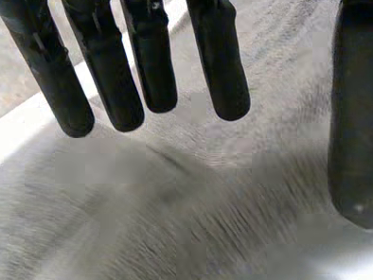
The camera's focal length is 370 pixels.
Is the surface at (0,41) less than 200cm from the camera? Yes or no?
Yes.
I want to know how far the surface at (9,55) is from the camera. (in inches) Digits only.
25.2
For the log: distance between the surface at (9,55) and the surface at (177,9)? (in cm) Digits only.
30.5
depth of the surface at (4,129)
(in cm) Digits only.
58.8
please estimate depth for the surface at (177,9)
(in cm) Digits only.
72.2
